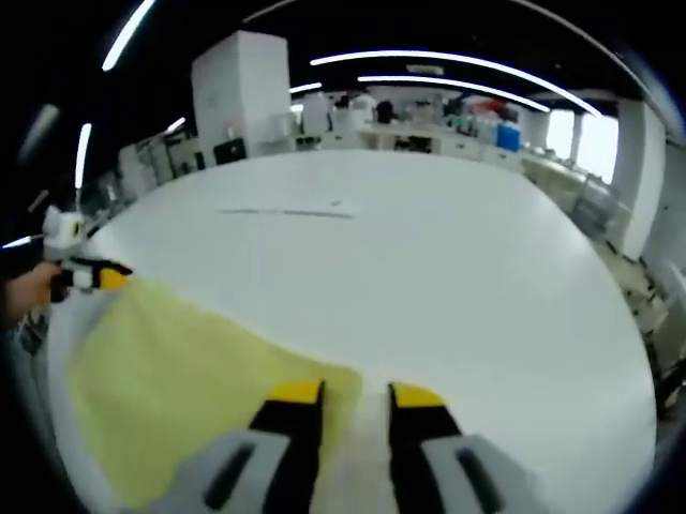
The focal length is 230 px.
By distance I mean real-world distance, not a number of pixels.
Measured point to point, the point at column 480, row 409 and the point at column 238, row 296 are 0.207 m apart.
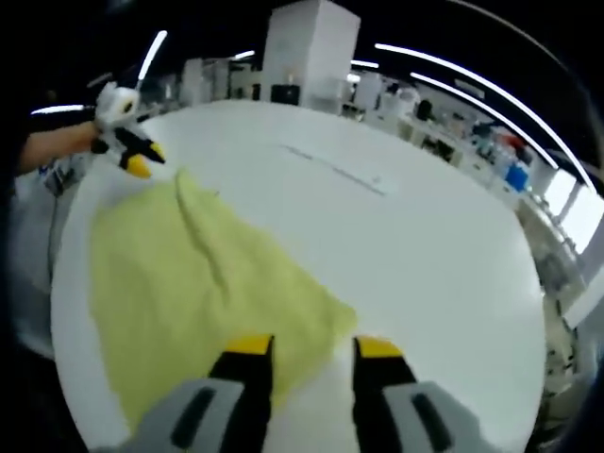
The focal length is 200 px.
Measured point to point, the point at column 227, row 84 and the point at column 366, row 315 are 6.695 m apart.
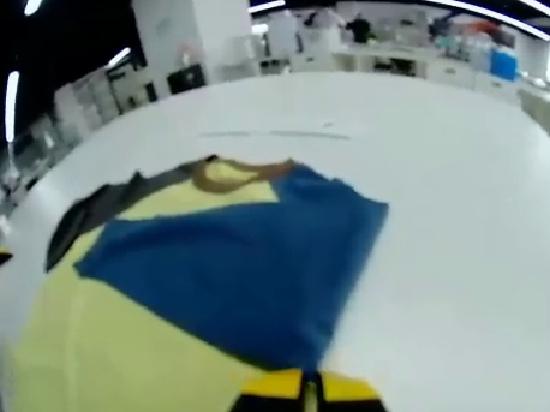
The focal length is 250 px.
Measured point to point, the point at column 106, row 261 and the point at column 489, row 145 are 0.497 m apart.
